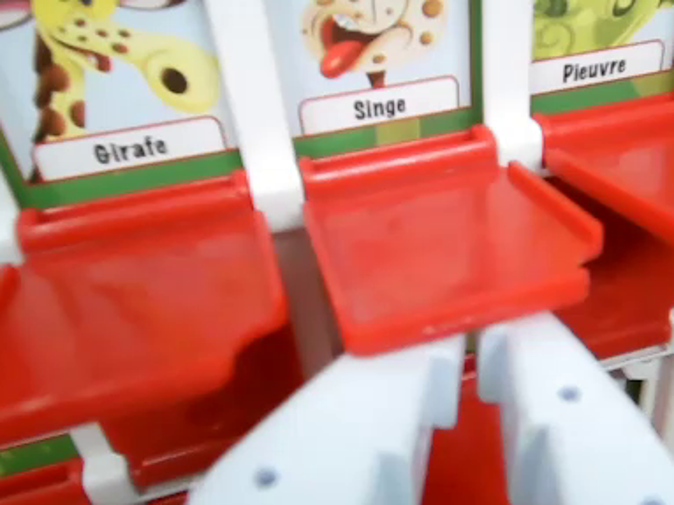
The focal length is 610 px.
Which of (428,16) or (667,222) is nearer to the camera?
(667,222)

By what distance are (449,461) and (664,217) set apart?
58 mm

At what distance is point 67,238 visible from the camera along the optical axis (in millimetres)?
73

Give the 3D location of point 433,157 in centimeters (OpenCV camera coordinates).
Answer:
(1.2, -1.2, 7.6)

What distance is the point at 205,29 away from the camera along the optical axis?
7.1 centimetres

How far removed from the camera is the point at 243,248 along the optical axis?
0.218 ft

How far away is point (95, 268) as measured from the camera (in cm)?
6.8

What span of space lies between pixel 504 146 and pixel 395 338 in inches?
1.44

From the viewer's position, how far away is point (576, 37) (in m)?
0.079

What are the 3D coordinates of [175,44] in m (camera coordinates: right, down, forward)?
(-0.018, -0.024, 0.072)

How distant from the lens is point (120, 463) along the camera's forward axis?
3.63 inches

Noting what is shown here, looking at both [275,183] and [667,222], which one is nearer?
[667,222]

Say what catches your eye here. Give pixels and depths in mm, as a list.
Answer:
- Singe card (372, 14): 73 mm

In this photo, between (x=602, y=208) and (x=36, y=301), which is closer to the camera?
(x=36, y=301)

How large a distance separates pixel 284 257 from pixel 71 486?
46mm

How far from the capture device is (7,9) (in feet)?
0.221

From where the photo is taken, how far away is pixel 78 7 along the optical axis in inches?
2.69
